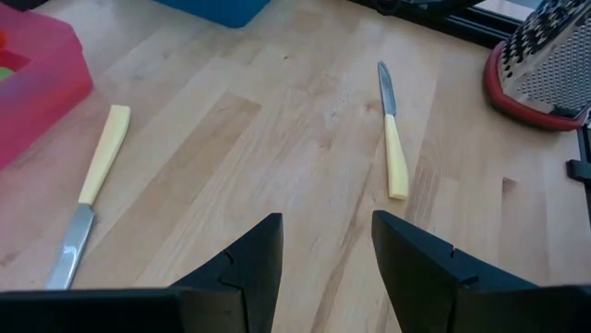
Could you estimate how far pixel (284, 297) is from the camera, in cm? Its depth is about 23.9 cm.
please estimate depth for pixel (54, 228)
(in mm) About 248 mm.
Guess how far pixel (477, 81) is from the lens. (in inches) Somewhere near 16.3 in.
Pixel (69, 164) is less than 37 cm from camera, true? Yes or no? Yes
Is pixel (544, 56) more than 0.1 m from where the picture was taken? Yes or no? Yes
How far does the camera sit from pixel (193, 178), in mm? Depth: 288 mm.
